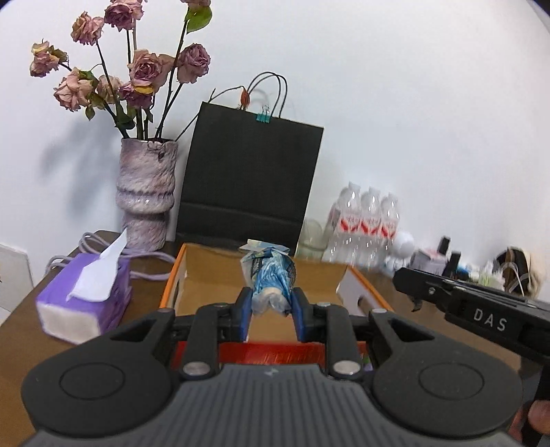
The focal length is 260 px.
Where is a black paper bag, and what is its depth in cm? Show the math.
Location: (249, 171)
Edges: (185, 170), (308, 196)
Apparent size = sqrt((308 - 185)**2 + (196 - 170)**2) = 126 px
True size ~ 25.0 cm
Distance from the camera = focal length * true size / apparent size = 260 * 25.0 / 126 = 51.6 cm
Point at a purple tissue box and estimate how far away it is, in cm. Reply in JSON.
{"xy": [75, 320], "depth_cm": 22.0}
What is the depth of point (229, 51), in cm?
49.4
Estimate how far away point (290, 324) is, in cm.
40.5
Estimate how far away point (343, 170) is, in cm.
63.3
